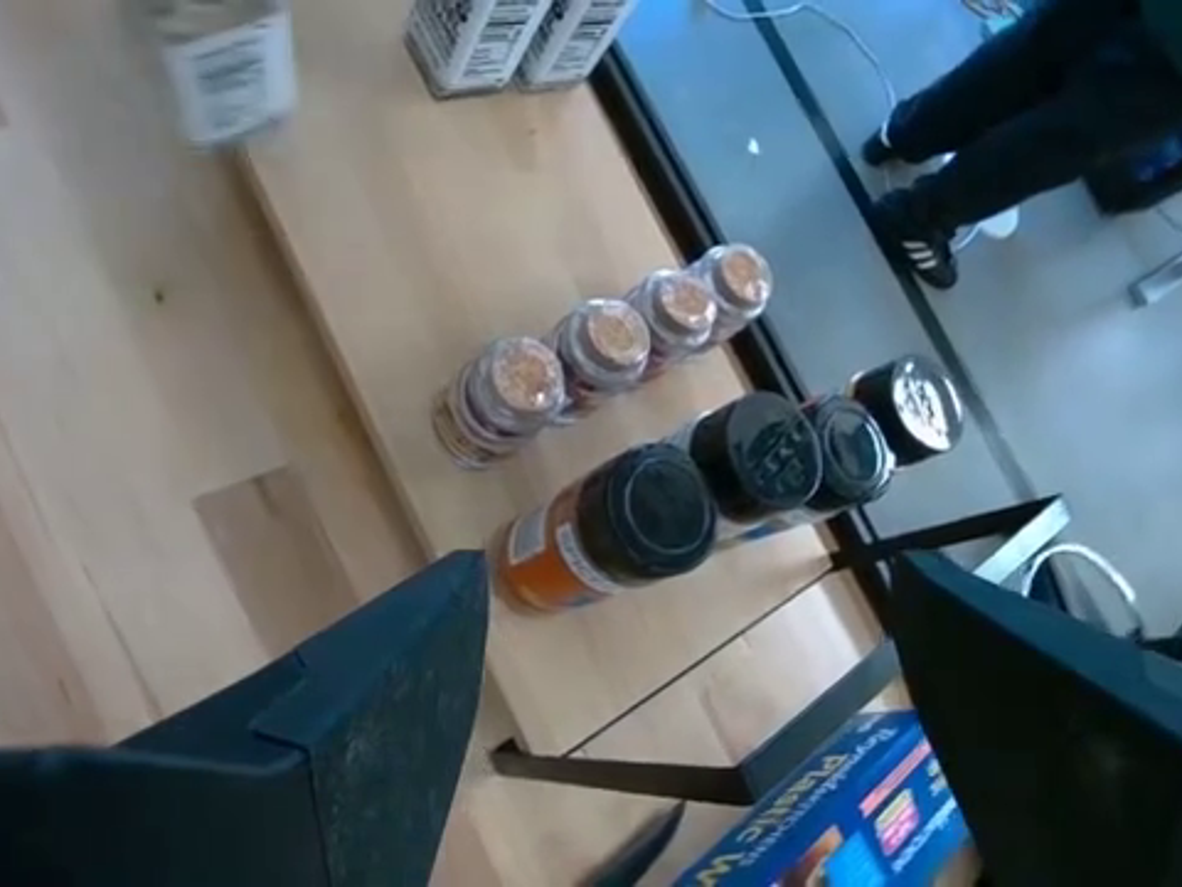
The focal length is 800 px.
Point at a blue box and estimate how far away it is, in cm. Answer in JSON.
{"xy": [858, 826], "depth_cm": 36.8}
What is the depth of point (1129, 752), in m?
0.06
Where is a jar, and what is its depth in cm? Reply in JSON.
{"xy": [616, 538], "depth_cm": 24.8}
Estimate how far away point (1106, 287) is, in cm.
249.9
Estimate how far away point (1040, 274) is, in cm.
232.4
